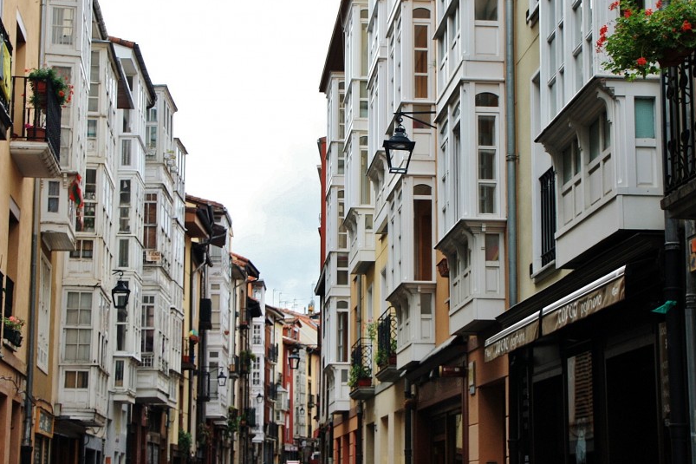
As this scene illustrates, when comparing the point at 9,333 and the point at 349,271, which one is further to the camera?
the point at 349,271

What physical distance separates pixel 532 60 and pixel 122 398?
24.0 metres

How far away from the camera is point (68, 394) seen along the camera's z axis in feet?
98.1

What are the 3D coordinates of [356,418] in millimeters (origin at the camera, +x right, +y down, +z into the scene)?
(247, 5304, 34948)

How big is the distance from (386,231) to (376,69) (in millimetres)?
3618

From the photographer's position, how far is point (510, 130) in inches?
672

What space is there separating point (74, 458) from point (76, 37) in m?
11.5

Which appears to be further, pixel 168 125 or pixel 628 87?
pixel 168 125

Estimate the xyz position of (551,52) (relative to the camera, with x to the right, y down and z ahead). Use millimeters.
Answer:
(2377, -2094, 14324)

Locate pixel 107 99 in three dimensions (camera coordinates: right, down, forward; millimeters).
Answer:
(-6686, -3680, 34169)

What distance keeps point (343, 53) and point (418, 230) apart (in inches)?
683

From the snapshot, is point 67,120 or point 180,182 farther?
point 180,182

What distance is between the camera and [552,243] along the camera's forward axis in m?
15.0

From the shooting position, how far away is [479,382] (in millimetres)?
18256

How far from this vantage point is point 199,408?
64.9 m

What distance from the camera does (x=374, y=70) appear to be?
91.4 feet

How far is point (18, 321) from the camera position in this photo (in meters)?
19.0

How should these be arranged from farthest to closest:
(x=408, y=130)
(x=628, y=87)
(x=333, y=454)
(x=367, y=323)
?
(x=333, y=454), (x=367, y=323), (x=408, y=130), (x=628, y=87)

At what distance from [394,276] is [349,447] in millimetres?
15586

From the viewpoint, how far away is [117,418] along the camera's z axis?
130 ft

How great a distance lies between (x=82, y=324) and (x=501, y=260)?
16.0 metres

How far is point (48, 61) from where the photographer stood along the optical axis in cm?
2649

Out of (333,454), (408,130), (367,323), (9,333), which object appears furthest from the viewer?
(333,454)
